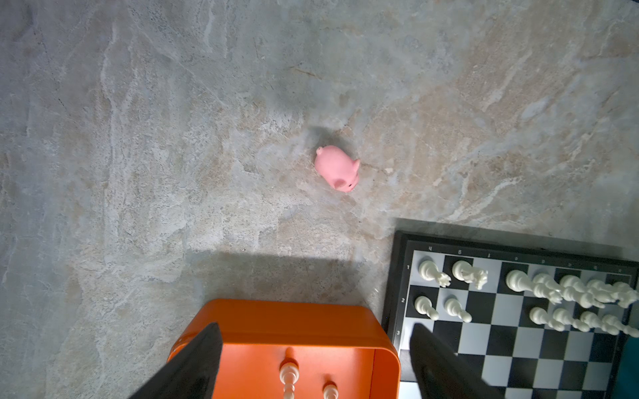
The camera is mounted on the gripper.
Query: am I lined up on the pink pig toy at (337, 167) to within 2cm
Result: No.
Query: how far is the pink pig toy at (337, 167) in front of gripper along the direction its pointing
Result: 131mm.
